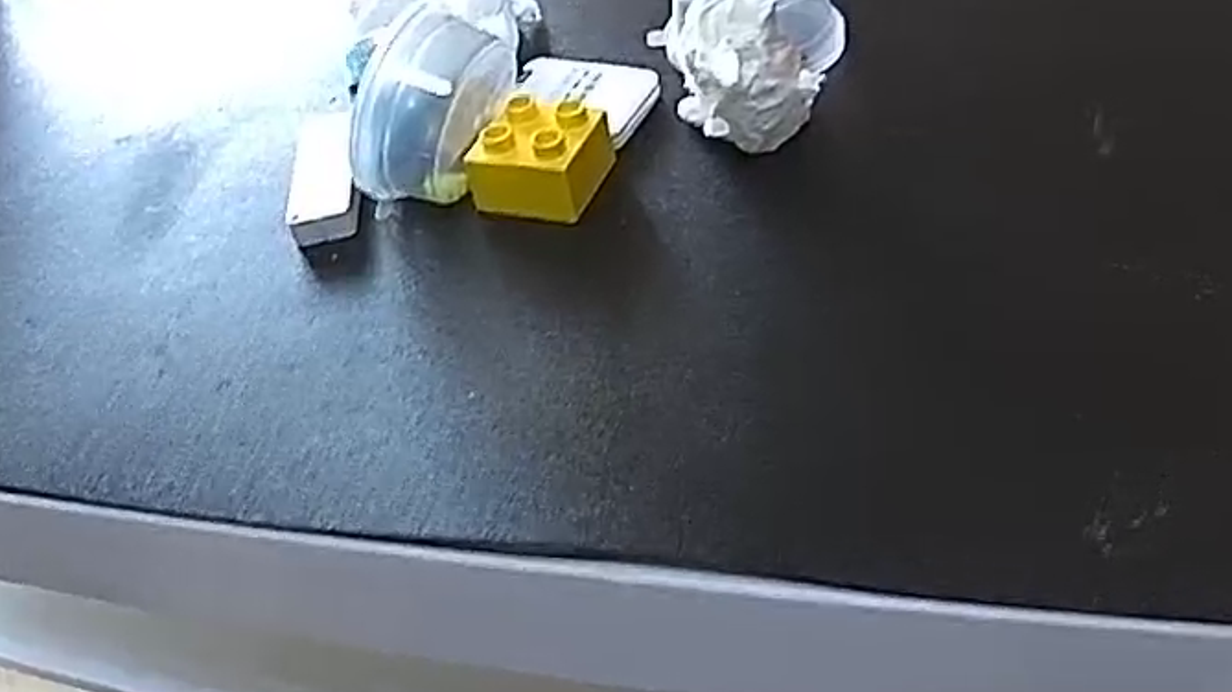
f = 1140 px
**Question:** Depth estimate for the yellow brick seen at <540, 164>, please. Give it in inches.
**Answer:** 11.7in

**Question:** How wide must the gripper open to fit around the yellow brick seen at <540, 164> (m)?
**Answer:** 0.039m

